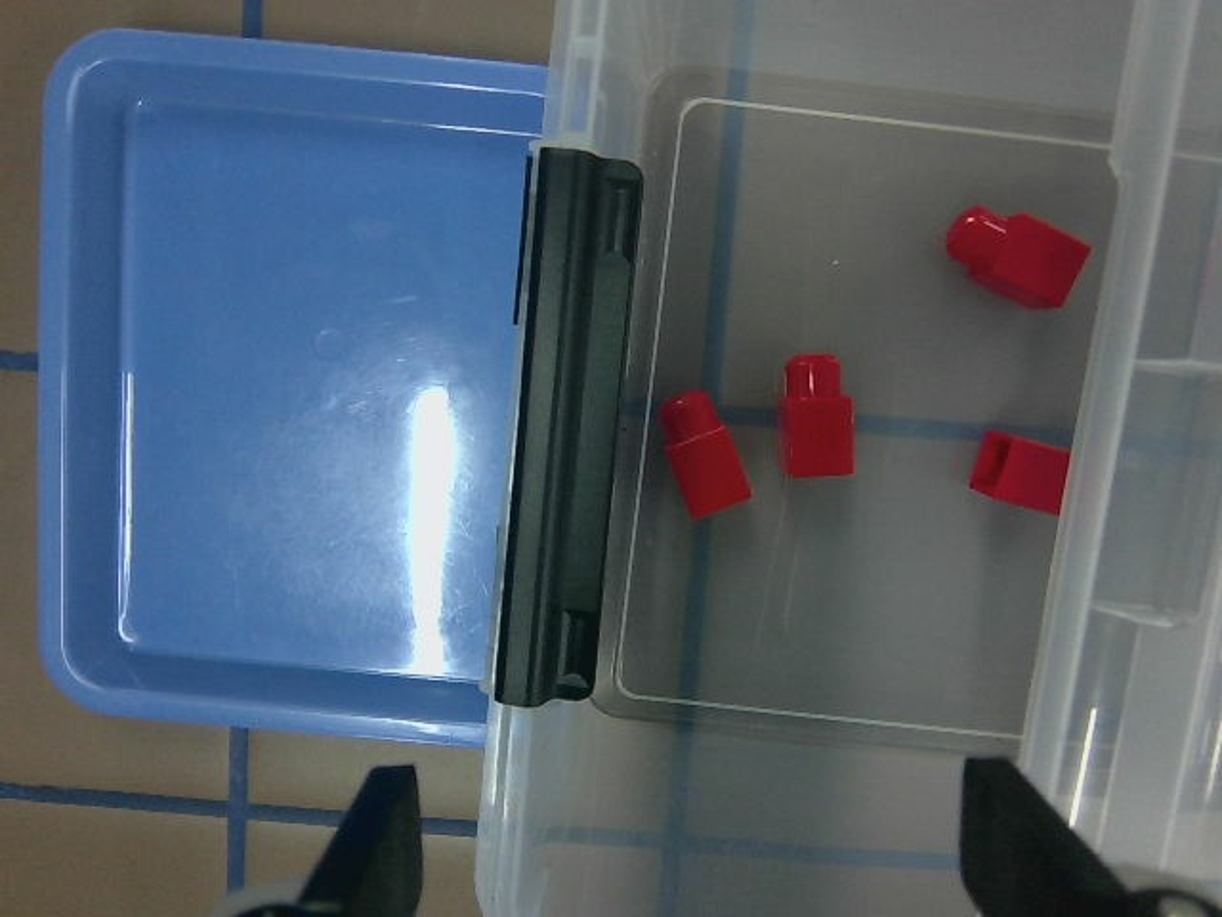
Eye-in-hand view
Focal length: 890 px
<question>How long do you think one of the red blocks is? Round it.</question>
<answer>Around 0.06 m long.</answer>
<question>What's the minimum gripper opening that fits around one of the red blocks? Round it.</question>
<answer>Maybe 0.03 m.</answer>
<question>Say the depth of the red blocks. Round it.</question>
<answer>About 0.42 m from the camera.</answer>
